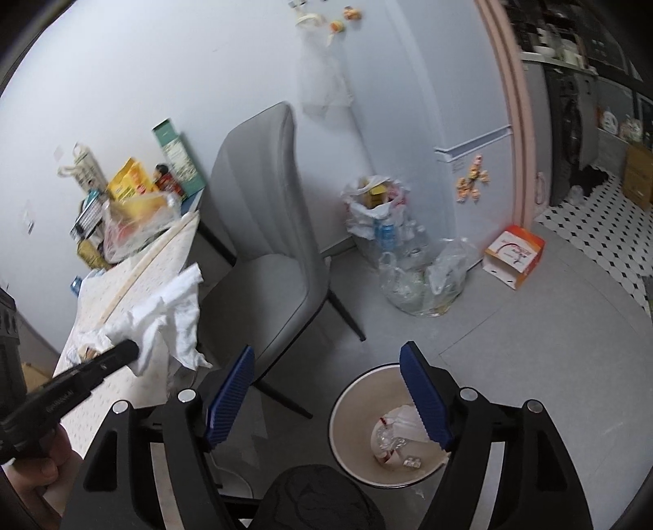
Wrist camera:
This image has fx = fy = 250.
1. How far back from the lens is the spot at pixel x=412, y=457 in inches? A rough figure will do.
roughly 18 inches
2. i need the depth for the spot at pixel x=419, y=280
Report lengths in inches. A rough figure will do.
roughly 35 inches
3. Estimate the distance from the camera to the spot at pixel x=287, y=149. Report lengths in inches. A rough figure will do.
roughly 19 inches
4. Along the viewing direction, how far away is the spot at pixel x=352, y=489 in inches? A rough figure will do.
roughly 11 inches
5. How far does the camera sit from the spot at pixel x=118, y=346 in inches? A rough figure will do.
roughly 6 inches
